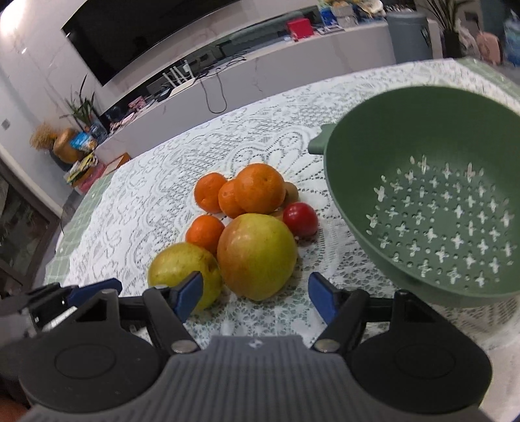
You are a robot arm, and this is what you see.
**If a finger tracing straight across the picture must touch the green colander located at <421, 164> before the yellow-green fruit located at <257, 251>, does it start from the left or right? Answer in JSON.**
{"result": "right"}

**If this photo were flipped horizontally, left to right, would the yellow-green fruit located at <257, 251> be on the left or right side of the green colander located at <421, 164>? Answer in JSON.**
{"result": "right"}

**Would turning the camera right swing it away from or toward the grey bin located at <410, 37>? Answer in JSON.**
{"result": "toward"}

